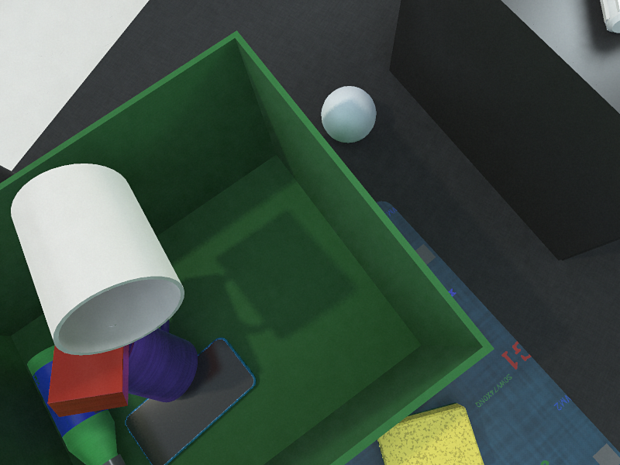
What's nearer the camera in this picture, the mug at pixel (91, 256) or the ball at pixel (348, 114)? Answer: mug
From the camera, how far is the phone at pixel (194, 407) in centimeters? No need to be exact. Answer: 47
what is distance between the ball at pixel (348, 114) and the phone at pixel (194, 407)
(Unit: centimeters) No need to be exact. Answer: 37
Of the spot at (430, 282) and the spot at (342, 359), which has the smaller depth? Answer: spot at (430, 282)
